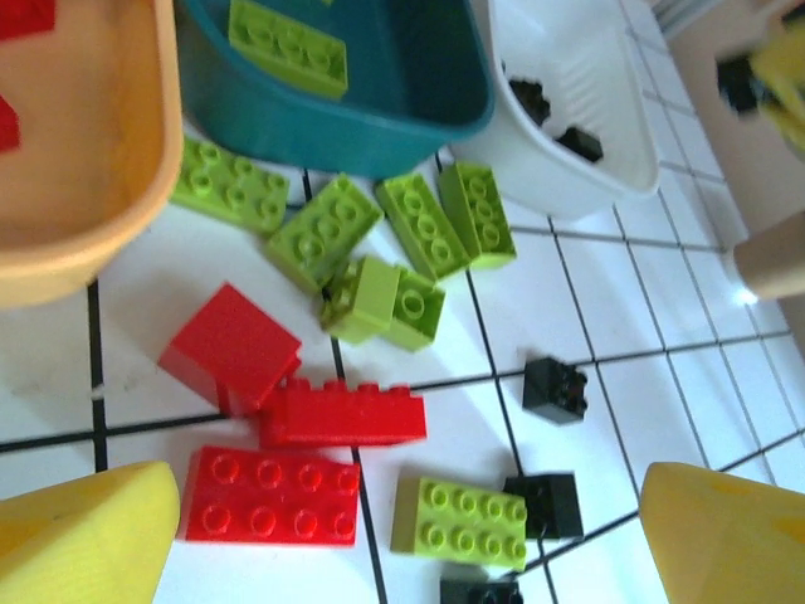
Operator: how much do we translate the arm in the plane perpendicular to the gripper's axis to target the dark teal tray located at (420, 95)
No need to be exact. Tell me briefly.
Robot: Correction is 1 cm right and 5 cm up.
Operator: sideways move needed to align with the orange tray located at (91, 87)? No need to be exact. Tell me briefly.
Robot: For the orange tray located at (91, 87): 14 cm left.
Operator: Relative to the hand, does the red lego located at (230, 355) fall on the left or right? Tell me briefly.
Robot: For the red lego located at (230, 355), it's left.
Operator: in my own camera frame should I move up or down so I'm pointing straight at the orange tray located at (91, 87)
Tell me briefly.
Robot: I'd say up.
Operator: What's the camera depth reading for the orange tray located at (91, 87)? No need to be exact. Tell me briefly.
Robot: About 21 cm.
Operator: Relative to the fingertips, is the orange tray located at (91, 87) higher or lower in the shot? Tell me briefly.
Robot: The orange tray located at (91, 87) is higher in the shot.
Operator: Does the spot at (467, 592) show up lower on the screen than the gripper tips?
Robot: Yes.
